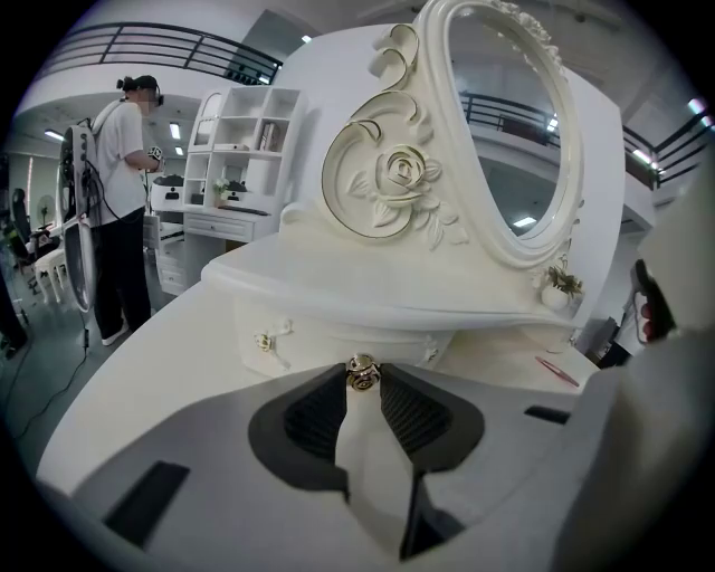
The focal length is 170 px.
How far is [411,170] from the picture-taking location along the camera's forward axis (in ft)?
0.516

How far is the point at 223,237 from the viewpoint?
944 mm

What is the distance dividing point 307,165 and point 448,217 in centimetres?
161.1

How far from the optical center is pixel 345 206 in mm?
178

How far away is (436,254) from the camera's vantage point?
0.730 feet

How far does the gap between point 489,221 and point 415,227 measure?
12.6 cm

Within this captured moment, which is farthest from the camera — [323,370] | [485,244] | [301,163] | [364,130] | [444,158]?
[301,163]

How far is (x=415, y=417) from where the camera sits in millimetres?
73

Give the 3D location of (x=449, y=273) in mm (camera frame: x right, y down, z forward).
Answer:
(134, -15, 231)

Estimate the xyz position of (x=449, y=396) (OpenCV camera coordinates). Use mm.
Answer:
(41, 51, 62)

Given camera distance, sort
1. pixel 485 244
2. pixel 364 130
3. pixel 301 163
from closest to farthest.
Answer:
pixel 364 130
pixel 485 244
pixel 301 163

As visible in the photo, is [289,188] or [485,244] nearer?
[485,244]

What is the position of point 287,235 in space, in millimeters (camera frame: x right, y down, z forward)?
(-83, -57, 184)

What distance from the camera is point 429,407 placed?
0.208ft

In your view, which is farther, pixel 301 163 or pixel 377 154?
pixel 301 163

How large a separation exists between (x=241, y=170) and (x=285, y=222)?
2.082 metres

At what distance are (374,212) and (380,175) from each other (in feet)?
0.136

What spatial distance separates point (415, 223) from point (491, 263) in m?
0.164

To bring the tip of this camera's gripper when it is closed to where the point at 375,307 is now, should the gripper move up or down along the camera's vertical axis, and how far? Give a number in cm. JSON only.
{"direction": "up", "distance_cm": 4.2}

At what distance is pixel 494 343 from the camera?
238 mm

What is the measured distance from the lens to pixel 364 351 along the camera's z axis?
111 mm

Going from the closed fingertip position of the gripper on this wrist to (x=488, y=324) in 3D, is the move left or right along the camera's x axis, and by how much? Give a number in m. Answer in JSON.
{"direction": "right", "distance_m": 0.091}

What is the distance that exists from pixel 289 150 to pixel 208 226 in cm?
92.5

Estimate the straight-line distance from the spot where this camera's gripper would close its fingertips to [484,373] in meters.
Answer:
0.176

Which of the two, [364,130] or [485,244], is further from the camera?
[485,244]

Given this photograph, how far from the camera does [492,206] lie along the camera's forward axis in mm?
194

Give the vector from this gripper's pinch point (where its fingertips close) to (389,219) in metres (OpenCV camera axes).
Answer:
(0.028, -0.129, 0.079)
